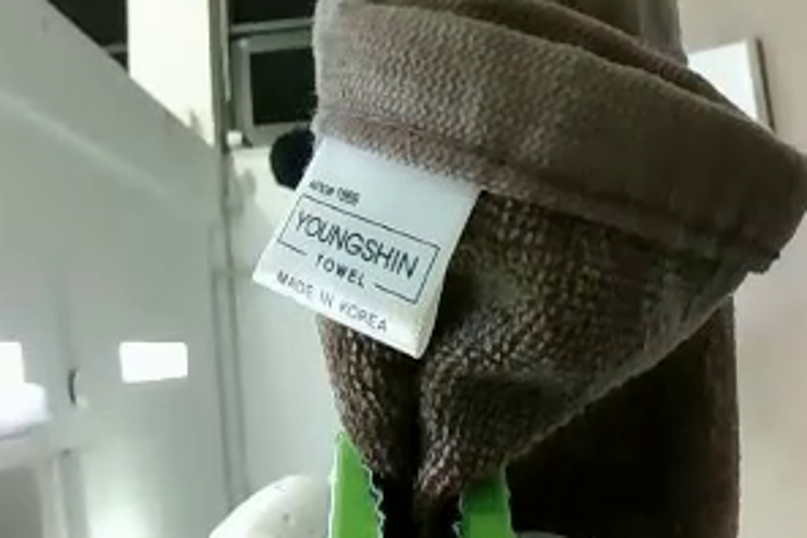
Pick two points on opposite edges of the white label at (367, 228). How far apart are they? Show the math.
True size ≈ 2.0 cm
Edge pixels: (337, 318), (391, 161)
Size in the image = sqrt((391 - 337)^2 + (318 - 161)^2) = 166 px
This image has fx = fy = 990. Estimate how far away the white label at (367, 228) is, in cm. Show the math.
Distance = focal length * true size / size in the image = 990 * 2.0 / 166 = 11.9 cm
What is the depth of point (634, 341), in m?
0.115
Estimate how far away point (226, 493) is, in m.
5.338
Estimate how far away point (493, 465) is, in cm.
11.8
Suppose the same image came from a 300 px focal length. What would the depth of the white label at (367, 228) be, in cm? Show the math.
Distance = focal length * true size / size in the image = 300 * 2.0 / 166 = 3.6 cm
